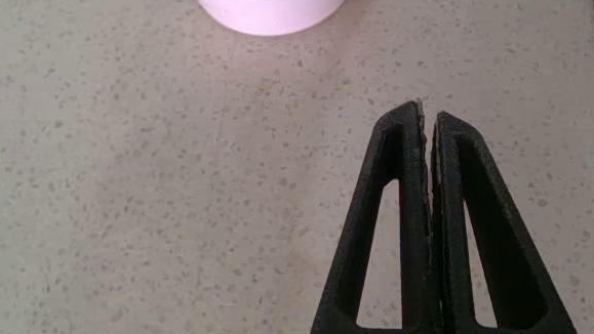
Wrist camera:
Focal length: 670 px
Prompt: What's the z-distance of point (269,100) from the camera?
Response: The camera is 36.1 centimeters from point (269,100).

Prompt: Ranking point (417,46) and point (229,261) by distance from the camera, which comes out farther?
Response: Point (417,46) is deeper.

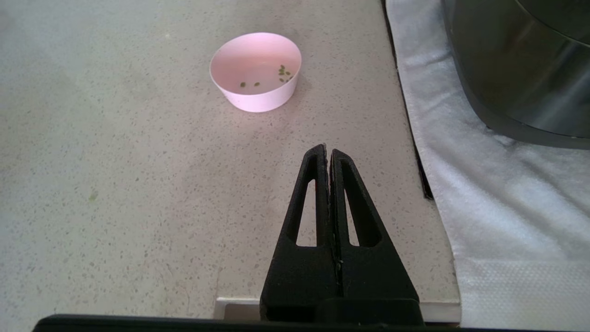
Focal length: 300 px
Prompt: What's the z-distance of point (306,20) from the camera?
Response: The camera is 49.0 centimeters from point (306,20).

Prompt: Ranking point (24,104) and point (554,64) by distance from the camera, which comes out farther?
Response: Point (24,104) is deeper.

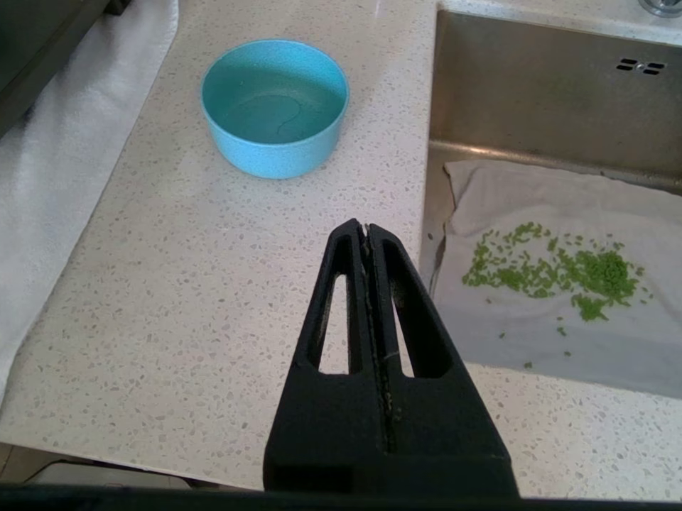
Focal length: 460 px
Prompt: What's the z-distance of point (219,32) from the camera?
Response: The camera is 44.9 centimeters from point (219,32).

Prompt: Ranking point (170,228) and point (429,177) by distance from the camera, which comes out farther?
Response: Point (429,177) is deeper.

